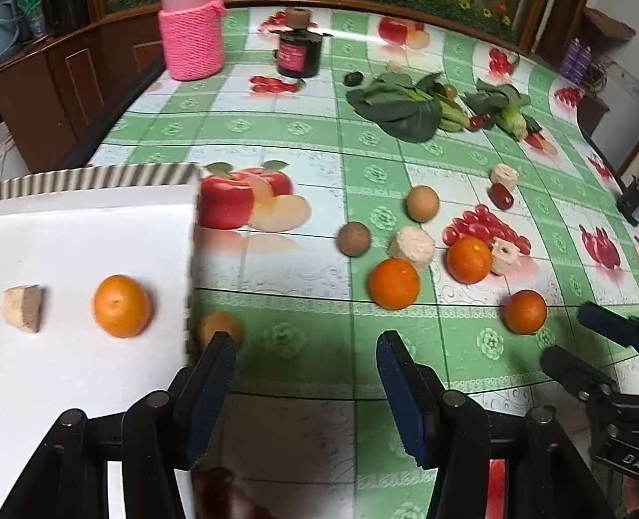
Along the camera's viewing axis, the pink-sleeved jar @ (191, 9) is 24.7 cm out.
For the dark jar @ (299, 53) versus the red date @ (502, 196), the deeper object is the dark jar.
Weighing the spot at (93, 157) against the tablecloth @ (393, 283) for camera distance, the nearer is the tablecloth @ (393, 283).
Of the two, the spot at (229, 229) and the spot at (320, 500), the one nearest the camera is the spot at (320, 500).
